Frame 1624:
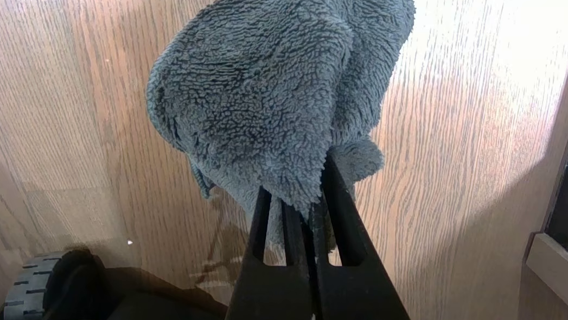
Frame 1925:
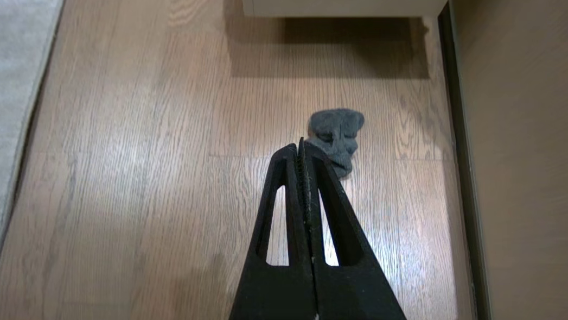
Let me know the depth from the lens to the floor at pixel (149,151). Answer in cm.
71 cm
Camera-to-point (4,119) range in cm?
72 cm
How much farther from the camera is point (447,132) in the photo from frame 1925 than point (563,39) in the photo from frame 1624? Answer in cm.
32 cm
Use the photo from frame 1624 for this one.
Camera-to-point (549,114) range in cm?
46 cm
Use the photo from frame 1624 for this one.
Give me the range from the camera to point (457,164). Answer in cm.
49 cm
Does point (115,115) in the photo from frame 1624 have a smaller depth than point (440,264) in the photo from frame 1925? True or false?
true
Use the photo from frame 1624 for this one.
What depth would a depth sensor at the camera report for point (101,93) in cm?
43 cm
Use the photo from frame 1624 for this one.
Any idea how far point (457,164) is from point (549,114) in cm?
13 cm
